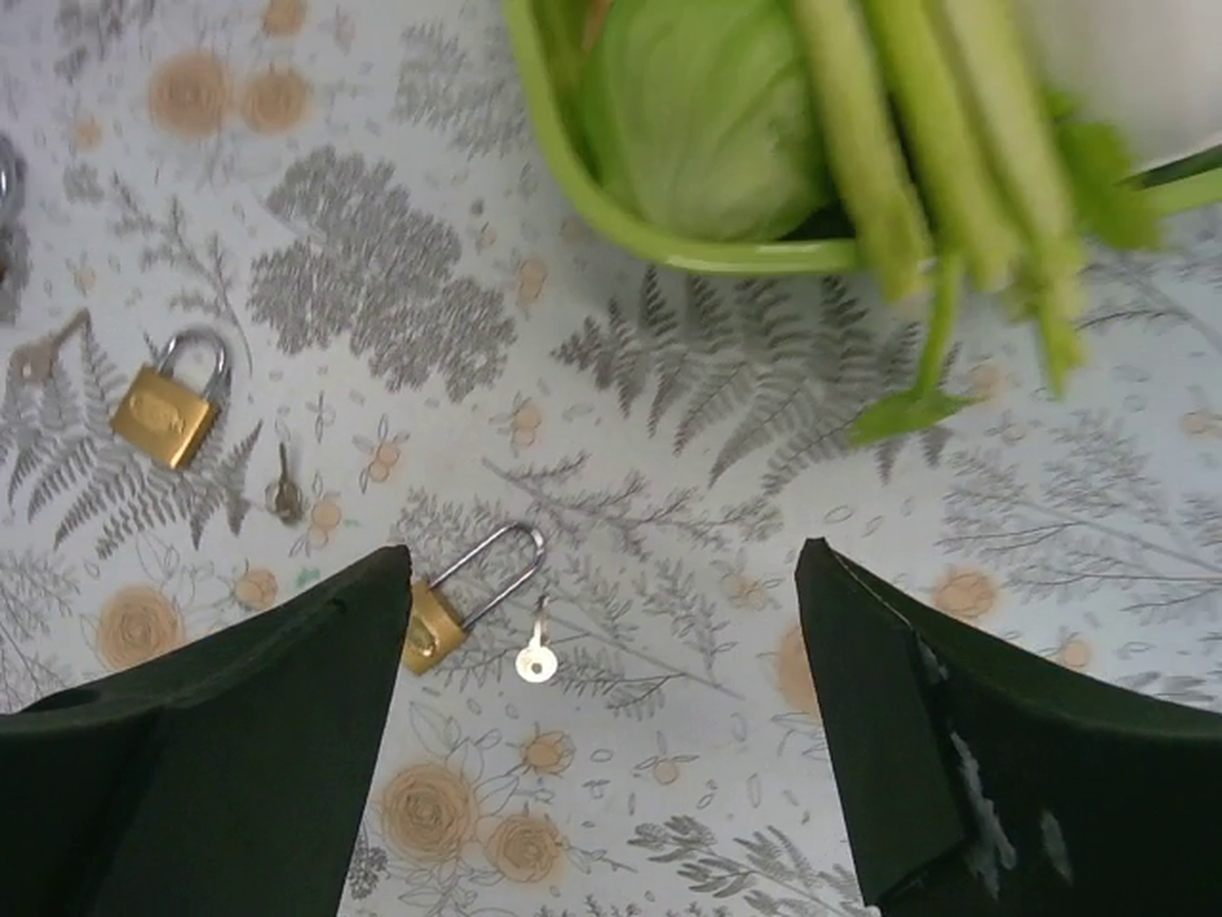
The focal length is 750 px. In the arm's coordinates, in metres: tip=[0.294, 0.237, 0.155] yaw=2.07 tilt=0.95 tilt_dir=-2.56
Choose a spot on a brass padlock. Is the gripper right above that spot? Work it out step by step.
Brass padlock: at (440, 629)
Going straight down, the gripper lands at: (653, 541)
Gap right in the image ≈ -0.083 m
Gap up in the image ≈ -0.035 m
Image right, in the arm's axes = (cos(yaw), sin(yaw)) = (cos(2.07), sin(2.07)) = (-0.479, 0.878)
Image up, in the arm's axes = (-sin(yaw), cos(yaw)) = (-0.878, -0.479)
Move = gap right * image right + gap up * image up = -0.083 * (-0.479, 0.878) + (-0.035) * (-0.878, -0.479) = (0.070, -0.056) m
Goal = tip + move = (0.294, 0.237) + (0.070, -0.056) = (0.364, 0.181) m
Distance to move = sqrt(0.070^2 + (-0.056)^2) = 0.090 m
Lined up (within 0.02 m)? 0.090 >= 0.02, so no
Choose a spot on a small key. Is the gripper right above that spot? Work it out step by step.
Small key: at (35, 358)
Going straight down, the gripper lands at: (653, 541)
Gap right in the image ≈ -0.276 m
Gap up in the image ≈ 0.079 m
Image right, in the arm's axes = (cos(yaw), sin(yaw)) = (cos(2.07), sin(2.07)) = (-0.479, 0.878)
Image up, in the arm's axes = (-sin(yaw), cos(yaw)) = (-0.878, -0.479)
Move = gap right * image right + gap up * image up = -0.276 * (-0.479, 0.878) + 0.079 * (-0.878, -0.479) = (0.063, -0.280) m
Goal = tip + move = (0.294, 0.237) + (0.063, -0.280) = (0.357, -0.043) m
Distance to move = sqrt(0.063^2 + (-0.280)^2) = 0.287 m
Lined up (within 0.02 m)? 0.287 >= 0.02, so no
